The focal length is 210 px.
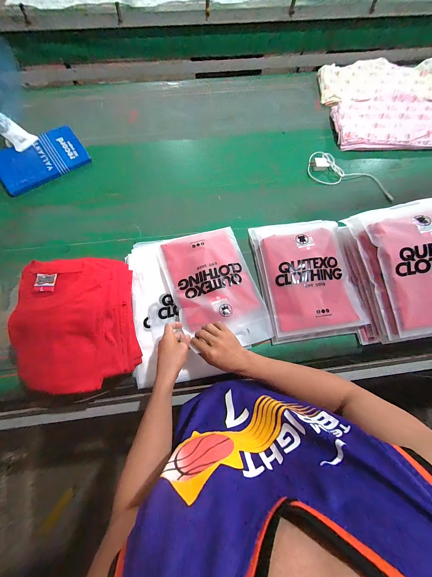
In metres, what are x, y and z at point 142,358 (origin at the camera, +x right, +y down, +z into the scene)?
(-0.193, 0.183, 0.557)

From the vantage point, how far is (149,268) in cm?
62.6

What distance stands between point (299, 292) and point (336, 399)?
264 millimetres

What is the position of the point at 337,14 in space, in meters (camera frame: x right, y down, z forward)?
(0.745, -1.681, 1.312)

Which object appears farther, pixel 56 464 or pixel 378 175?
pixel 56 464

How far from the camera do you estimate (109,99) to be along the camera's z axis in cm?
90.9

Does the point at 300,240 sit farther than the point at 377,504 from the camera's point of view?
Yes

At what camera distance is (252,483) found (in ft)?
0.74

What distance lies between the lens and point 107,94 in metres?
0.94

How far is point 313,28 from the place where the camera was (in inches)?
53.39

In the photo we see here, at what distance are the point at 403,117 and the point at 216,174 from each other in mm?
775

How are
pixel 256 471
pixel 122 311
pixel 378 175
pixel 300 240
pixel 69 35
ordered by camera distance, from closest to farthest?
1. pixel 256 471
2. pixel 122 311
3. pixel 300 240
4. pixel 378 175
5. pixel 69 35

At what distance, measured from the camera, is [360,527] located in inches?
6.42

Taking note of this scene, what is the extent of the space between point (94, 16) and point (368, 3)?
161.8 cm

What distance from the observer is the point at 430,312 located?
0.48 meters

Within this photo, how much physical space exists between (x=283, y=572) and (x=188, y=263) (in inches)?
21.55

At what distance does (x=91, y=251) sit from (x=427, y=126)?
130.3 centimetres

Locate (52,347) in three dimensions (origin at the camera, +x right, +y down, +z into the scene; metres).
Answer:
(-0.317, 0.114, 0.413)

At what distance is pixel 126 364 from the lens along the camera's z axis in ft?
1.65

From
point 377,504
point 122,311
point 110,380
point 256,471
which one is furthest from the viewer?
point 110,380

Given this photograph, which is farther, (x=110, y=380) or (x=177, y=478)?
(x=110, y=380)

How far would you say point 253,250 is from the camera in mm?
654

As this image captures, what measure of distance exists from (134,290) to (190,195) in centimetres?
38.8
